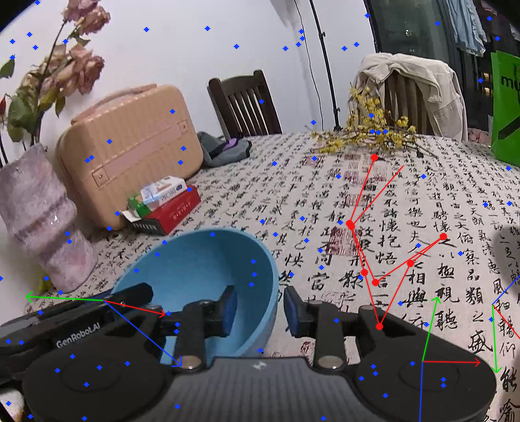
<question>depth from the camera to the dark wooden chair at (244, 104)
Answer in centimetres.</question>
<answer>95.9 centimeters</answer>
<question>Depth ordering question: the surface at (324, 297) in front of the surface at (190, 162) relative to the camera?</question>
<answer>Yes</answer>
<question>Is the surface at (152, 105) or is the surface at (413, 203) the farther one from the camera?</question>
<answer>The surface at (152, 105)</answer>
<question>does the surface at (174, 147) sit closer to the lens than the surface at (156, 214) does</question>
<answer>No</answer>
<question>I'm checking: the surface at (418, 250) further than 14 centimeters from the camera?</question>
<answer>Yes</answer>
